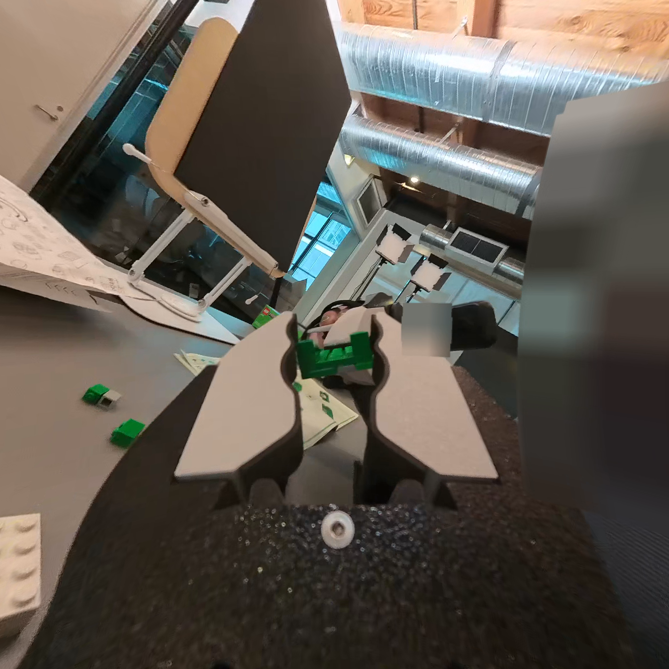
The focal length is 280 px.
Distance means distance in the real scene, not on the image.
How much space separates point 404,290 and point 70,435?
192.21 inches

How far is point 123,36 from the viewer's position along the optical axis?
251.8 cm

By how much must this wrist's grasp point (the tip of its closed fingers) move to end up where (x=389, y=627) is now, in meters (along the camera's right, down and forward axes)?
(0.008, 0.050, -0.105)

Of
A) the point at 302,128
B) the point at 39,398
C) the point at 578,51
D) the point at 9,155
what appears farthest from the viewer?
the point at 9,155

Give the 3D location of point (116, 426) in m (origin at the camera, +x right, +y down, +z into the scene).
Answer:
(-0.135, 0.057, 0.174)

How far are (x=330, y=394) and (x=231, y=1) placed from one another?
3.92m

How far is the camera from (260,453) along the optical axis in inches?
2.60

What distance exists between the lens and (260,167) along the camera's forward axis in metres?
0.46

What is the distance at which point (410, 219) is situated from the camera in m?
4.68

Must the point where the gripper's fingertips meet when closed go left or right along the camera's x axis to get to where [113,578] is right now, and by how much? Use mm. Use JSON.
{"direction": "left", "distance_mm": 37}

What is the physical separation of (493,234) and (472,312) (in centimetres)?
455.0

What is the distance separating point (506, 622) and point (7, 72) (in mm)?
3951

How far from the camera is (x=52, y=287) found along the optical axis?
22.5cm

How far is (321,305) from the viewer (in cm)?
496.4

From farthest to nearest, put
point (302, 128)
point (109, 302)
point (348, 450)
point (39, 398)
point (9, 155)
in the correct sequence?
1. point (9, 155)
2. point (302, 128)
3. point (348, 450)
4. point (109, 302)
5. point (39, 398)

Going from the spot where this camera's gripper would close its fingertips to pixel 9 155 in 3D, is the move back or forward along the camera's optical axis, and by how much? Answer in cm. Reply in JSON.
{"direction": "forward", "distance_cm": 229.6}

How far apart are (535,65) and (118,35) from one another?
3404 mm

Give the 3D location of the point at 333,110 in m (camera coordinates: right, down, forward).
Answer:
(-0.001, -0.481, 0.602)

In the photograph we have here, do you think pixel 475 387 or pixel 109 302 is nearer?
pixel 475 387

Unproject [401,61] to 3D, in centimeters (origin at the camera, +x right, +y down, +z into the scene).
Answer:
(52.5, -214.0, 219.8)

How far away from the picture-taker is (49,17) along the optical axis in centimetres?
218.2

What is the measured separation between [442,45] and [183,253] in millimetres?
2863

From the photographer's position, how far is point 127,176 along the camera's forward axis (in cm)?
316.5

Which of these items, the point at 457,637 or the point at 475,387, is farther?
the point at 475,387

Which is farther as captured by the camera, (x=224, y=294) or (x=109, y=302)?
(x=224, y=294)

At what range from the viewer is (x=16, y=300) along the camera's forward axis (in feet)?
0.72

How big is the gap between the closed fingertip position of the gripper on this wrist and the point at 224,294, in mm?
3905
